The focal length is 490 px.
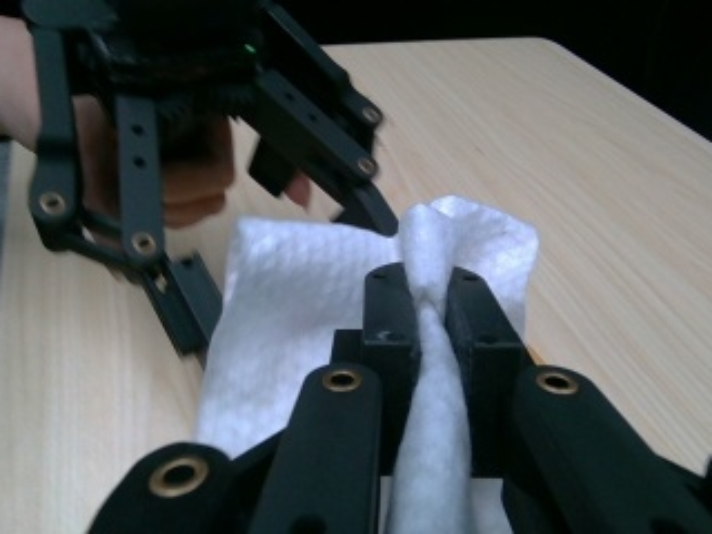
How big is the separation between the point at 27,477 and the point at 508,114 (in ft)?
1.489

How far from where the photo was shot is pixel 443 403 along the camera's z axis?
73 millimetres

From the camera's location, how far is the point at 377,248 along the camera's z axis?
0.129 m

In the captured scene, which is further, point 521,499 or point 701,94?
point 701,94

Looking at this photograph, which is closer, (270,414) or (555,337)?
(270,414)

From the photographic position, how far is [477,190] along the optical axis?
37.0 cm

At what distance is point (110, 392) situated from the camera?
0.740ft

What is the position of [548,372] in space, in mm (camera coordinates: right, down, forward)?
(28, 15, 69)

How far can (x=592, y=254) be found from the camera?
0.330m

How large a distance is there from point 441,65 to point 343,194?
43.0 centimetres

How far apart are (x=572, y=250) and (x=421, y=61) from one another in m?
0.307

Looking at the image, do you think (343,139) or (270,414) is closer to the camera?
(270,414)

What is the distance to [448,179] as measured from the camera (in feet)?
1.232

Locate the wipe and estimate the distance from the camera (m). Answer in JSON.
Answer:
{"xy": [434, 268], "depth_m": 0.099}

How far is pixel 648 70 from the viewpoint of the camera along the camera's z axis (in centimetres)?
138.2

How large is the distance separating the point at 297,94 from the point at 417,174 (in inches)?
8.83

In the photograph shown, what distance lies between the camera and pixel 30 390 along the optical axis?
0.731 ft

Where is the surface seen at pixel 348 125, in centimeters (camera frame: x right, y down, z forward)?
(-0.3, -5.1, 17.5)
